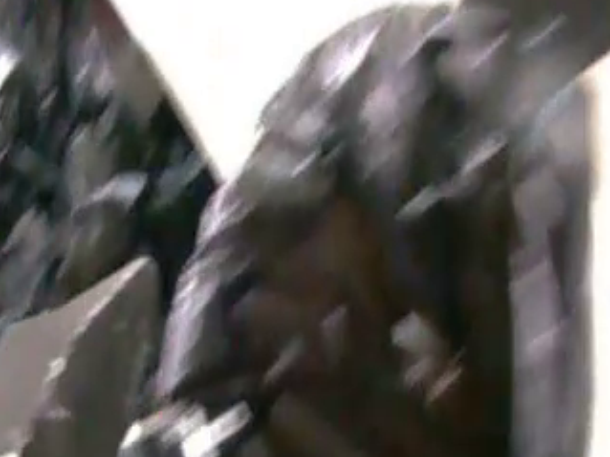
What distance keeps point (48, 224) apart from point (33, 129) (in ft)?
0.280

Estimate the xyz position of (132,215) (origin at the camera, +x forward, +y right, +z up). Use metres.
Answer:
(0.782, -0.214, 0.012)

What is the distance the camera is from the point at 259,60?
72.4cm

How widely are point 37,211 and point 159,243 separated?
14.8 cm

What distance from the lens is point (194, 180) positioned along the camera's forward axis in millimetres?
855

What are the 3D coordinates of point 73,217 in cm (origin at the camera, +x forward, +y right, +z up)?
(74.4, -27.4, 0.9)

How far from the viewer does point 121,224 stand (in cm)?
77.3

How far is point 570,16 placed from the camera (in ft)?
1.559

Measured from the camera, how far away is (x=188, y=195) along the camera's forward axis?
84.4cm

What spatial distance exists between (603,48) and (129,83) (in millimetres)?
537

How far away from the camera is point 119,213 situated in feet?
2.515

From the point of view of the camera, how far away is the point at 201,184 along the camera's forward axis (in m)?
0.860

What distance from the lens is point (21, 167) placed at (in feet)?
2.386

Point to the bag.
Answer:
(370, 333)
